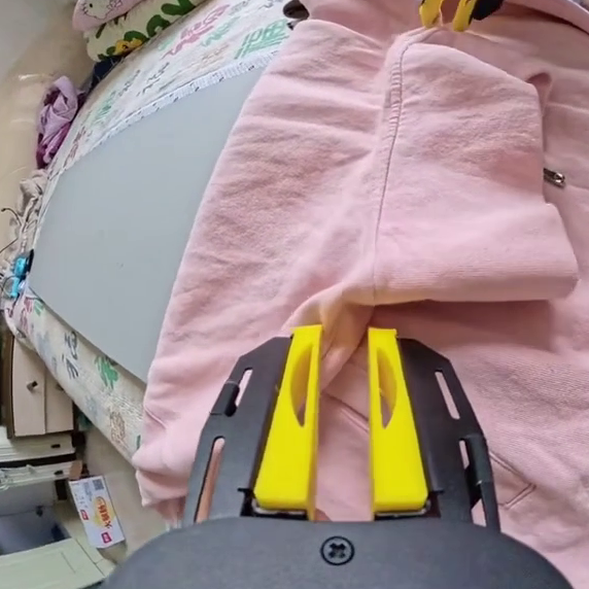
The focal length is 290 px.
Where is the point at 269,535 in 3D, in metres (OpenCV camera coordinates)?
(-0.007, 0.047, 0.045)

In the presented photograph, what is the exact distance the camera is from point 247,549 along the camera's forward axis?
0.04 meters

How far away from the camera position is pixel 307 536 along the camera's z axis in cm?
4.4

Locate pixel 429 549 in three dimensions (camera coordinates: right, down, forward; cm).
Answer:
(2.4, 4.8, 3.7)

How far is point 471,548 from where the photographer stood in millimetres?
34

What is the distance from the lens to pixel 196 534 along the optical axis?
0.05 m

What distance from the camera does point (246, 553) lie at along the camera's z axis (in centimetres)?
4.3

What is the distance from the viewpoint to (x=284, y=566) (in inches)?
1.55

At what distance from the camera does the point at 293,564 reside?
40 millimetres

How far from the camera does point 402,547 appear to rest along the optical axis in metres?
0.04

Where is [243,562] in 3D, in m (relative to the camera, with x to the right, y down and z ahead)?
(-0.013, 0.051, 0.041)

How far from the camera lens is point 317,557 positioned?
40 millimetres
